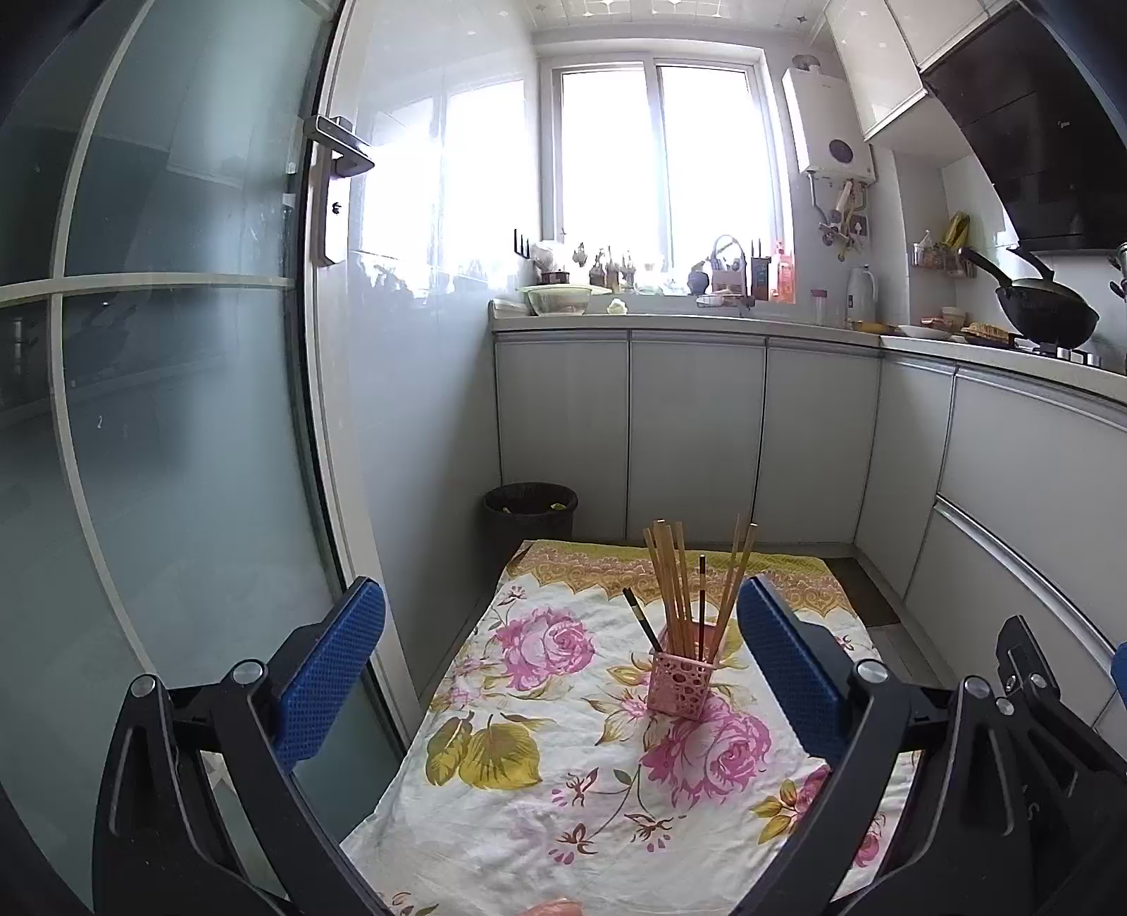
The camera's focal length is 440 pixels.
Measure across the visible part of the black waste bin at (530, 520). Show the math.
Physical size ≈ 28.0 cm
Edge pixels: (486, 537), (574, 492)
Apparent size = √((574 - 486)² + (537 - 492)²) = 99 px
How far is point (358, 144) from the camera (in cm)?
31.0
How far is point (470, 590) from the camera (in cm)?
112.2
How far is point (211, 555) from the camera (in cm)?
26.5
